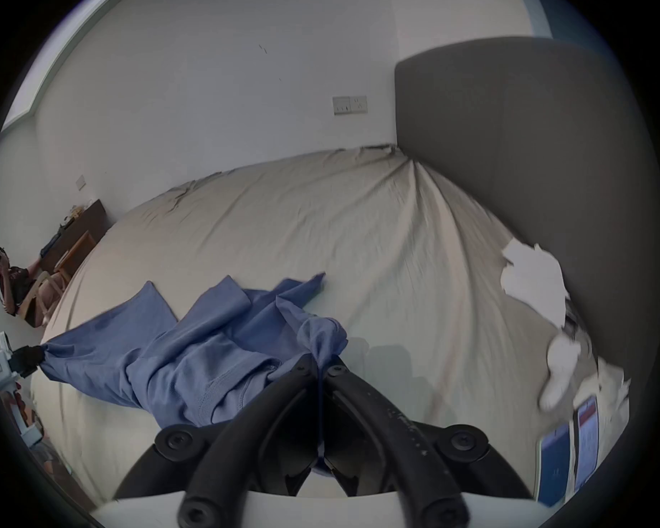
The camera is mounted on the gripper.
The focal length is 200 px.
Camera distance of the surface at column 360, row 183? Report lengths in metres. 0.607 metres.
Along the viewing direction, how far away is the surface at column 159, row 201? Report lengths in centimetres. 89.4 centimetres.
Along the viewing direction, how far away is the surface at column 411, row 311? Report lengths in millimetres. 268 millimetres.
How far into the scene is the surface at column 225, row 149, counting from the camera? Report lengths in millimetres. 929 millimetres.
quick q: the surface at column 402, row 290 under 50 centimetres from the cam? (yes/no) Yes.
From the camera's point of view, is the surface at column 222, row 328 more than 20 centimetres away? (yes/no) Yes.
